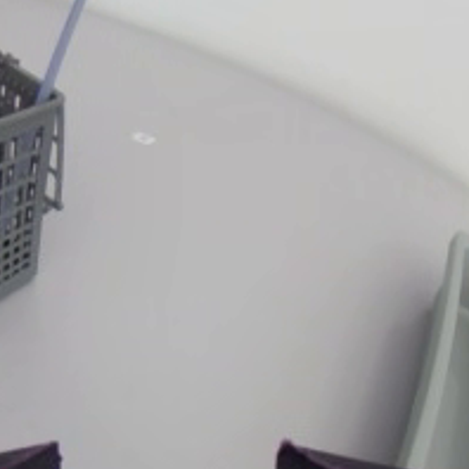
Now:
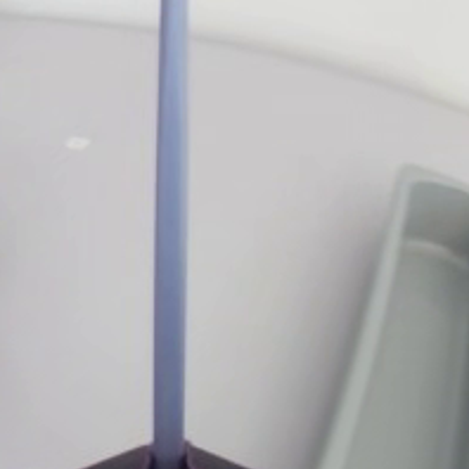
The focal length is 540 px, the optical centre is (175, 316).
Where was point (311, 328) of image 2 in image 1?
[363, 360]
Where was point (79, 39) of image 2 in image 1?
[140, 46]
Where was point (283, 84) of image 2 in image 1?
[332, 138]
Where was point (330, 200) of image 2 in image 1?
[376, 251]
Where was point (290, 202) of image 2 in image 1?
[342, 244]
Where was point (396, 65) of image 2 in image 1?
[434, 147]
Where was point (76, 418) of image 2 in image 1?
[141, 401]
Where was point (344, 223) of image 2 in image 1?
[389, 275]
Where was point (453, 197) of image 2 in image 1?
out of view
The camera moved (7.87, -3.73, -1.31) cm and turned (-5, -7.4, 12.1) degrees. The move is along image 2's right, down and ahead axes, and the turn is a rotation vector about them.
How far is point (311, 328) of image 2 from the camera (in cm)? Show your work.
In image 1: (363, 360)
Lens distortion: too large to triangulate
Estimated depth ≈ 32.7 cm
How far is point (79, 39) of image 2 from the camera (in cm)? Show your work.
In image 1: (140, 46)
Lens distortion: too large to triangulate
Estimated depth ≈ 61.2 cm
